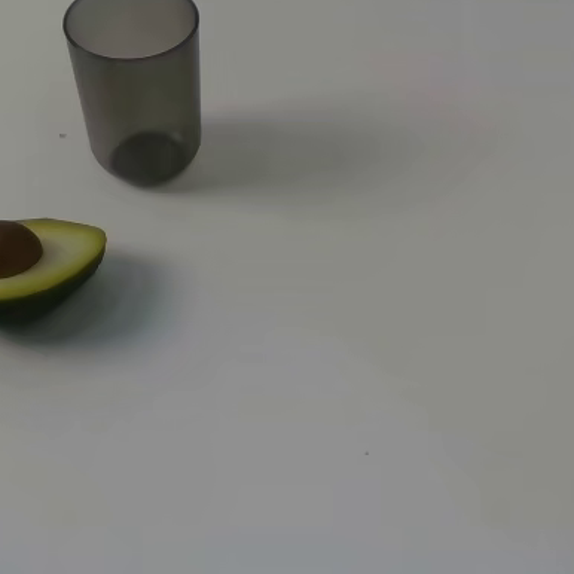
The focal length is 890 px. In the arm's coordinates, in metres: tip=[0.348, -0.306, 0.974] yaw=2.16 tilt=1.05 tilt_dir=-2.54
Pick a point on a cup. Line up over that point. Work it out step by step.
Cup: at (133, 79)
Going straight down, the gripper lands: below the image
Error right in the image ≈ -0.059 m
Error up in the image ≈ 0.279 m
Image right, in the arm's axes = (cos(yaw), sin(yaw)) = (cos(2.16), sin(2.16)) = (-0.556, 0.831)
Image up, in the arm's axes = (-sin(yaw), cos(yaw)) = (-0.831, -0.556)
Move = error right × image right + error up × image up = -0.059 × (-0.556, 0.831) + 0.279 × (-0.831, -0.556) = (-0.199, -0.204) m
New position = tip + move = (0.348, -0.306) + (-0.199, -0.204) = (0.149, -0.510) m
Distance to move = √((-0.199)² + (-0.204)²) = 0.285 m
Lined up before the move (within 0.02 m)? 0.285 ≥ 0.02, so no
